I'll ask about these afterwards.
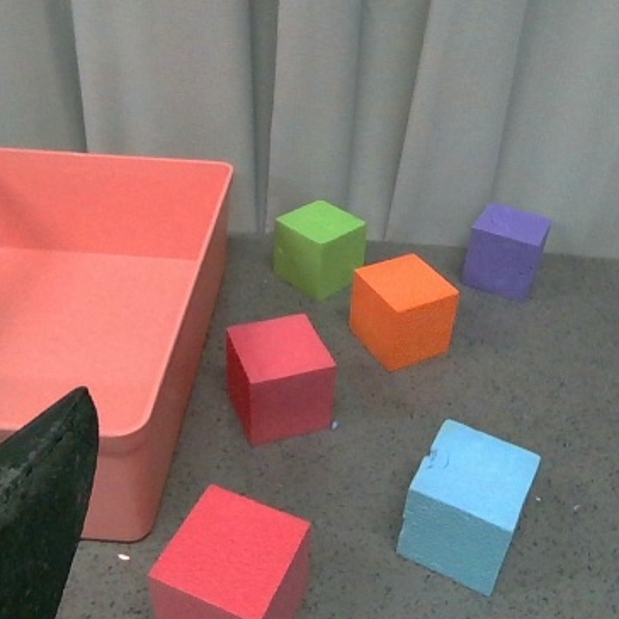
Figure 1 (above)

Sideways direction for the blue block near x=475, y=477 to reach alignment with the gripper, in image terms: left.
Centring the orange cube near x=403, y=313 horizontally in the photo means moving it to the left.
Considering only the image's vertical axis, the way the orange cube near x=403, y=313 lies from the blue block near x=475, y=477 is up.
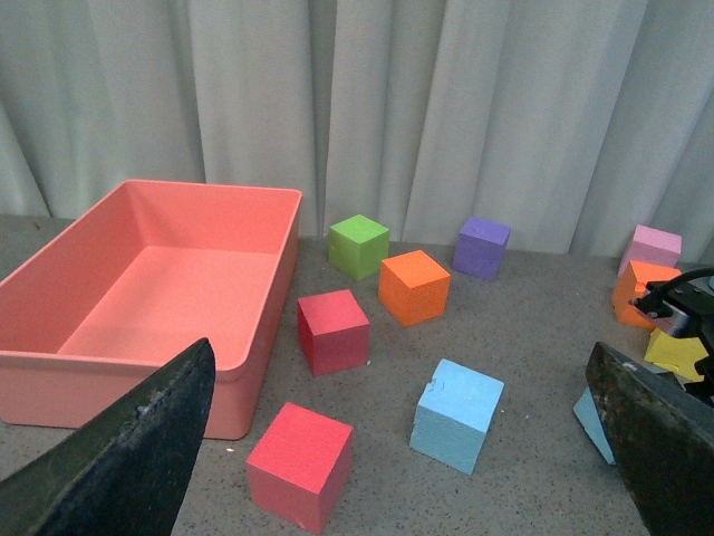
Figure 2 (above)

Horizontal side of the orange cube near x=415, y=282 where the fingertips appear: left
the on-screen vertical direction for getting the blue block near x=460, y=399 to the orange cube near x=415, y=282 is up
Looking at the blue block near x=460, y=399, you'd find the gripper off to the left in this shot.
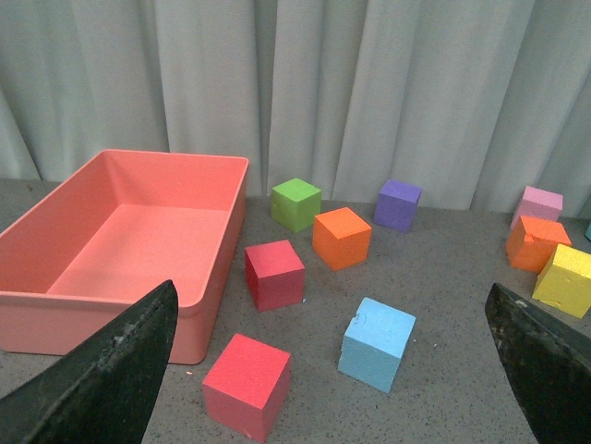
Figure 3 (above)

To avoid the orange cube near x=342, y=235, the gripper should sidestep left.
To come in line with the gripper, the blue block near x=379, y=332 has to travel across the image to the left.
